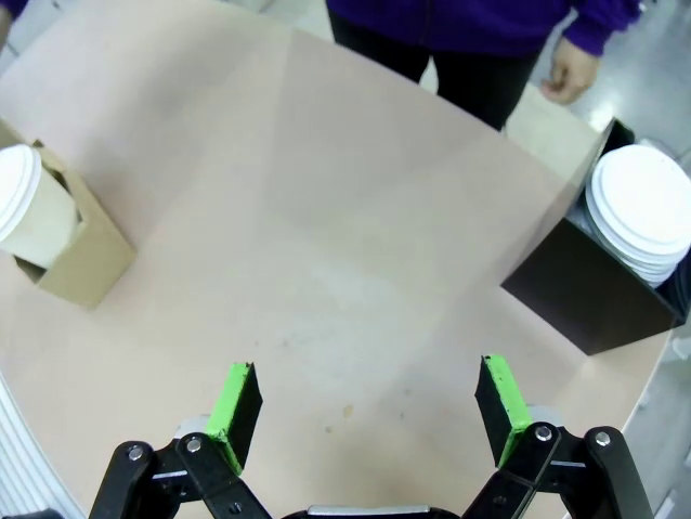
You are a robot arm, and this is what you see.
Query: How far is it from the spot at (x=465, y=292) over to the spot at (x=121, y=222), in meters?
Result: approximately 0.37 meters
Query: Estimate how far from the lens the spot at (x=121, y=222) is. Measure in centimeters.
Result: approximately 39 centimeters
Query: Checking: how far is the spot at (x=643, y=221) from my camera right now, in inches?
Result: approximately 8 inches
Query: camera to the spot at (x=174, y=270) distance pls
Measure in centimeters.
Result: approximately 37 centimeters
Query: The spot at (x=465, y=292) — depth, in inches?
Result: approximately 13 inches
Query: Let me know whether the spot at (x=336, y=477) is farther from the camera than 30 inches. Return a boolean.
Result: false
